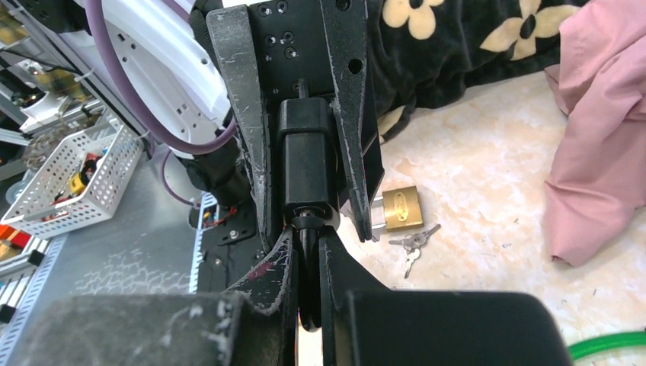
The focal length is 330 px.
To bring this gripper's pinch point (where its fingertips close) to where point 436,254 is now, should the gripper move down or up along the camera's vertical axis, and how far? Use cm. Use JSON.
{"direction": "down", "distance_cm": 6.7}

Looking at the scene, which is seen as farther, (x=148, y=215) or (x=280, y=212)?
(x=148, y=215)

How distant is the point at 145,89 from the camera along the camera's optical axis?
40.1 cm

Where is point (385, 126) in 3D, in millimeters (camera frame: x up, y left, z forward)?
(103, -110, 578)

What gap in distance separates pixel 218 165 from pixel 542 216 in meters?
0.458

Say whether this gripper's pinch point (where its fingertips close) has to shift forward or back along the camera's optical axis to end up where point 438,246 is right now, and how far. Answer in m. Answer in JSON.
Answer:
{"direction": "forward", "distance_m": 0.274}

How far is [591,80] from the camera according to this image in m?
0.366

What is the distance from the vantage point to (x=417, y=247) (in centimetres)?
42.9

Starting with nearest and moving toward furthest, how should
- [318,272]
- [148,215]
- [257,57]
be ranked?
[318,272] < [257,57] < [148,215]

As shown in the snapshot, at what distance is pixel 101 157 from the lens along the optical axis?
0.839 m

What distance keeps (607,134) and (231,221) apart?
0.522 metres

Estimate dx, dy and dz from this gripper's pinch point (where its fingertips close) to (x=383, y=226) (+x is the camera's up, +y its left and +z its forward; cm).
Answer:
(-3.8, -8.9, 31.7)

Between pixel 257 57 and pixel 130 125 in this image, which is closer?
pixel 257 57

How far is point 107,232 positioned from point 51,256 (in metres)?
0.140

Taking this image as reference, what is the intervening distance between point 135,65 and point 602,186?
550 millimetres

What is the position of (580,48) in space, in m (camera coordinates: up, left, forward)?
(0.154, -0.291, 0.368)

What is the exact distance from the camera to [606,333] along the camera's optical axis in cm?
31.1

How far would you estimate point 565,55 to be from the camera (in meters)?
0.374

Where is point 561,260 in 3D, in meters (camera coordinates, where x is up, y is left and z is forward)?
(-0.081, -0.257, 0.350)

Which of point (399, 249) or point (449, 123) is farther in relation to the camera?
point (449, 123)

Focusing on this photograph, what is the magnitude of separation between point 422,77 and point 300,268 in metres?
0.509

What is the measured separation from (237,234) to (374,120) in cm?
43.5

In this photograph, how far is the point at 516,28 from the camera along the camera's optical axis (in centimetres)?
51.3

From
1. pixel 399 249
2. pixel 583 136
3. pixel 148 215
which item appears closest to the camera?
pixel 583 136

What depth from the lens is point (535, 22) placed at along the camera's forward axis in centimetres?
51.0

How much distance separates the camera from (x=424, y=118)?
58.4 centimetres

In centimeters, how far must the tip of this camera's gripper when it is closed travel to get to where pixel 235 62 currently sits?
9.0
